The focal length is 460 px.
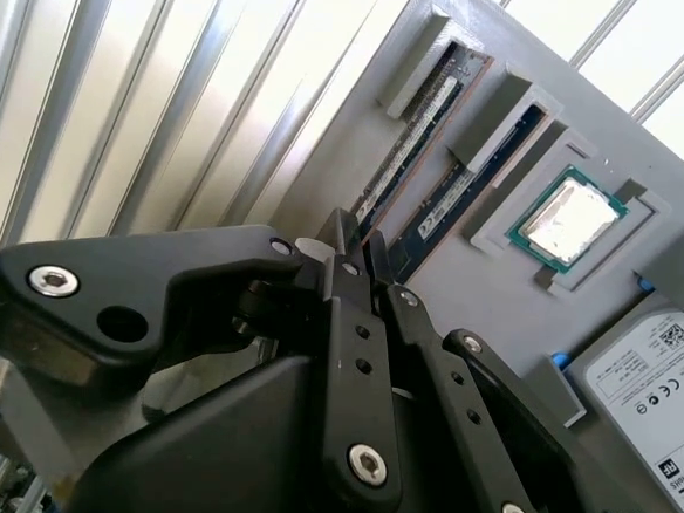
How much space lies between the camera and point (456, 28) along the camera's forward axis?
0.14 metres

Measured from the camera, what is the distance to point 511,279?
221 millimetres

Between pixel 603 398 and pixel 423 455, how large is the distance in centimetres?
18.1

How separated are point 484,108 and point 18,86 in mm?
178

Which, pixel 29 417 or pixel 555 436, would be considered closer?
pixel 29 417

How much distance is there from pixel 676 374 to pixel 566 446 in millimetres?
143

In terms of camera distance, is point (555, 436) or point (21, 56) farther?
point (21, 56)

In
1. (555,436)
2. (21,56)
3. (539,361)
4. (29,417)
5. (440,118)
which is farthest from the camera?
(539,361)

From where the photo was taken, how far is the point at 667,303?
214mm

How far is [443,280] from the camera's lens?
0.22m

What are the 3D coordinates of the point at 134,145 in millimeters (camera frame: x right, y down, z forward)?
(-84, -45, 185)

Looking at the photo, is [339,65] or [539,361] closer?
[339,65]

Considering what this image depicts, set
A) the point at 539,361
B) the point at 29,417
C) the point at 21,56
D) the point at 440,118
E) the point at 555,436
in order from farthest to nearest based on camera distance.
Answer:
the point at 539,361 > the point at 21,56 > the point at 440,118 > the point at 555,436 > the point at 29,417

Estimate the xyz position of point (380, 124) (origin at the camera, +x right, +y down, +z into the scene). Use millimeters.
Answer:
(15, -52, 182)

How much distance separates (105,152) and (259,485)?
0.553 ft

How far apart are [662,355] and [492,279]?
0.258 feet

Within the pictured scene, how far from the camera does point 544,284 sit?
21.9cm

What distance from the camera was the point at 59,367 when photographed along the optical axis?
61mm

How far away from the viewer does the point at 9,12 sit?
0.16m

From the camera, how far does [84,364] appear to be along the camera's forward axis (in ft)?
0.20

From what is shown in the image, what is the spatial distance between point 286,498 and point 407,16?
159 mm

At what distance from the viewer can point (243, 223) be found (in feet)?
0.67

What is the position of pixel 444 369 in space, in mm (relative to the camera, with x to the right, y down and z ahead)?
(21, 23, 94)
